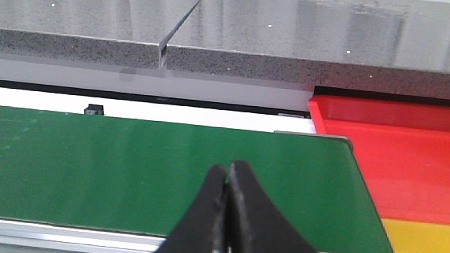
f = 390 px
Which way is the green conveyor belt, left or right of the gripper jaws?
left
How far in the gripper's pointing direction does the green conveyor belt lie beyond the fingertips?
17.2cm
